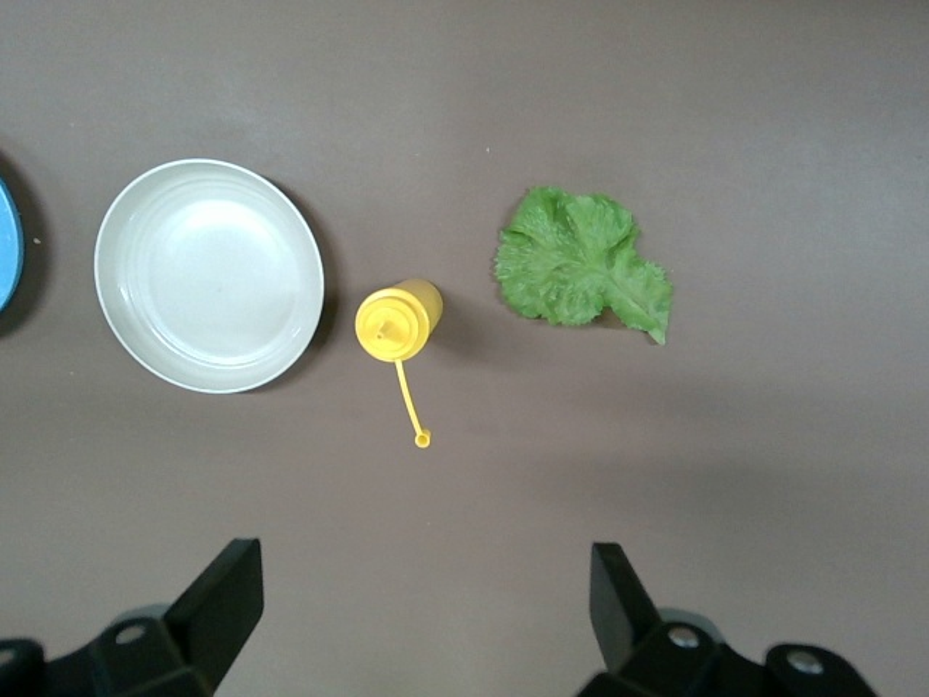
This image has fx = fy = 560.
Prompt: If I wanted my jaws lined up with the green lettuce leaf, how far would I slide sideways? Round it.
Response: 4 in to the right or so.

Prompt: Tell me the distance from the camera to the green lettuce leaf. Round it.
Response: Maybe 19 in.

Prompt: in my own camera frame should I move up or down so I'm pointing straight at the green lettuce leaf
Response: That's a move up.

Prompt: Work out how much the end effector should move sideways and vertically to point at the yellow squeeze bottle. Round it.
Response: 1 in to the left and 2 in up.

